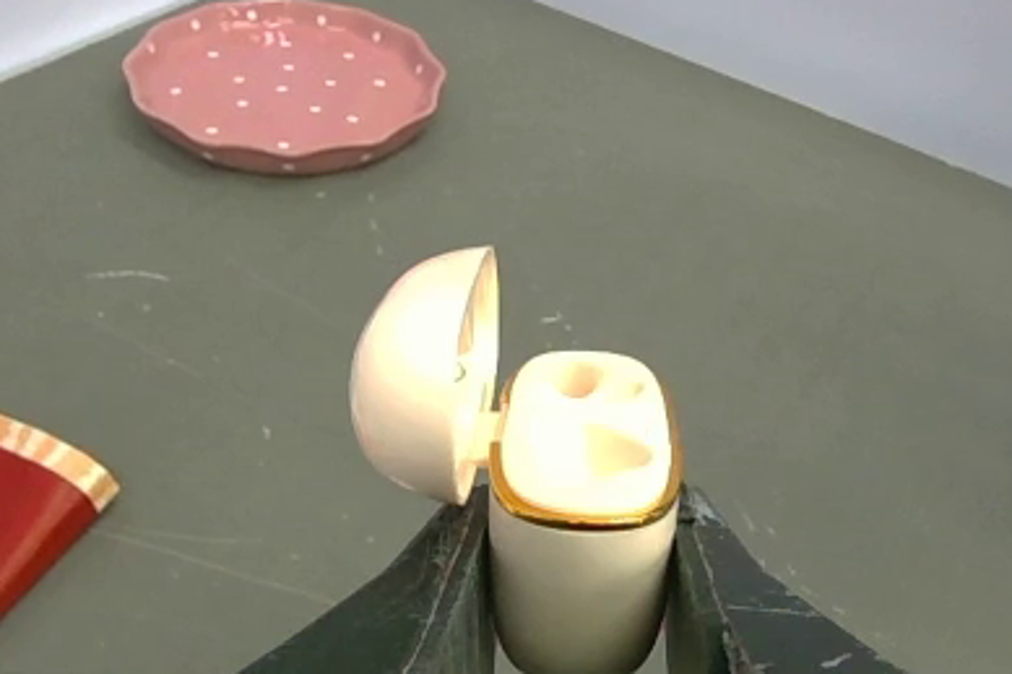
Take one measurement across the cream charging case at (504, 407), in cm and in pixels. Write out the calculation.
Real span ~ 5.2 cm
Edge pixels: (409, 273), (659, 625)
Span in the image = sqrt((659 - 409)**2 + (625 - 273)**2) = 432 px
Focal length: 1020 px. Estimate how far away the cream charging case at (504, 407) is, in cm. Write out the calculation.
Distance from the camera = focal length * real span / span in the image = 1020 * 5.2 / 432 = 12.3 cm
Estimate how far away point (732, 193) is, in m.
0.657
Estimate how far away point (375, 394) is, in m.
0.112
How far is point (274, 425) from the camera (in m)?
0.466
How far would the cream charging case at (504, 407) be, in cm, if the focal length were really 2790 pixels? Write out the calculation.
Distance from the camera = focal length * real span / span in the image = 2790 * 5.2 / 432 = 33.6 cm
